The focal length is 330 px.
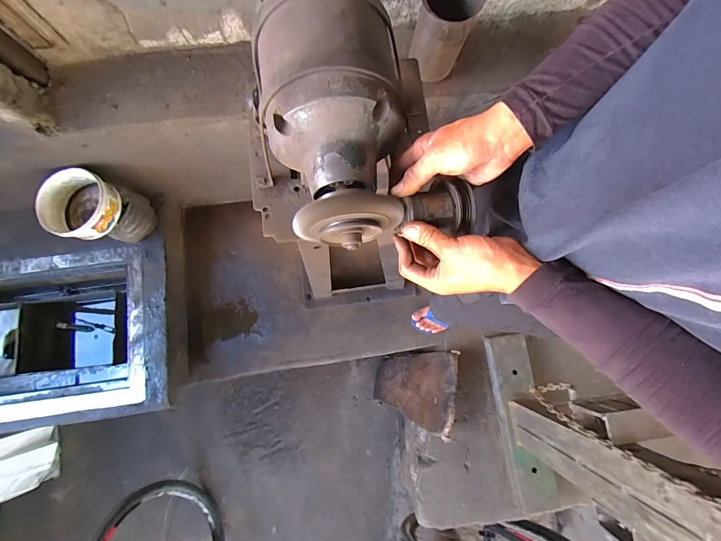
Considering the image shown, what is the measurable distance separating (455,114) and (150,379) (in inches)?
51.49

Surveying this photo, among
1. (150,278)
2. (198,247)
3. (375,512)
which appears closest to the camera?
(150,278)

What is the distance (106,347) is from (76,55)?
3.440 ft

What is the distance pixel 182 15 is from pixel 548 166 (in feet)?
2.888

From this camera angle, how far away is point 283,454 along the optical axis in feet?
6.695

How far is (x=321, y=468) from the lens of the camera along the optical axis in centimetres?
202.4

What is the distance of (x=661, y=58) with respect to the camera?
255 millimetres

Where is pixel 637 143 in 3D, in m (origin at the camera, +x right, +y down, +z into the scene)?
(0.224, -0.103, 0.268)

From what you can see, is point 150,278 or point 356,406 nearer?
point 150,278

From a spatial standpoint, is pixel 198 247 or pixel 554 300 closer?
pixel 554 300

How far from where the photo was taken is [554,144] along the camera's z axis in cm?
35.6

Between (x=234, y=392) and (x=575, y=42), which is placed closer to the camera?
(x=575, y=42)

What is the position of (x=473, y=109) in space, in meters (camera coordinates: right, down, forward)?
(0.332, -0.474, 0.979)

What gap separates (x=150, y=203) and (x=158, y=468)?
1.874 m

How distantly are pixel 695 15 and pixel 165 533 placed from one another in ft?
9.076

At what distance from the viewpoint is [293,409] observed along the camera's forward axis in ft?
6.847

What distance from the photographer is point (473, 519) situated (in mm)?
1144

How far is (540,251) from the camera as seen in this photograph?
333 millimetres

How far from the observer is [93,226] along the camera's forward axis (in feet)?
3.247

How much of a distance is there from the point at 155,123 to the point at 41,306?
1121mm

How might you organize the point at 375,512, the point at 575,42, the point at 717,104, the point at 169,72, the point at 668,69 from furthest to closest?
the point at 375,512
the point at 169,72
the point at 575,42
the point at 668,69
the point at 717,104

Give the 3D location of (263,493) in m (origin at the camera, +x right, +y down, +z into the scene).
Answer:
(-0.588, 1.349, 2.008)

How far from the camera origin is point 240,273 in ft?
4.442
